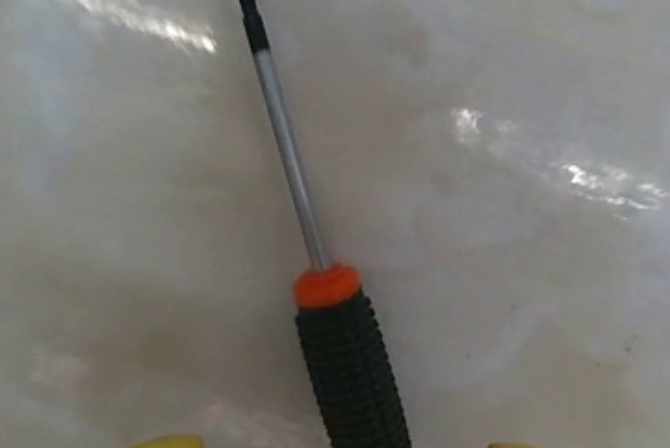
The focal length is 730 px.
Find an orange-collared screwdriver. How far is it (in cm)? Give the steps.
Location: (346, 357)
Edges: (297, 315), (367, 295)
Apparent span = √((367 - 297)² + (315 - 295)²) = 73 px
Physical span ≈ 1.2 cm
Depth = focal length · physical span / apparent span = 730 · 1.2 / 73 = 12.0 cm
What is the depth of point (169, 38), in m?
0.115
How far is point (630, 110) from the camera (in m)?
0.121
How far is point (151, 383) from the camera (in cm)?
12.6
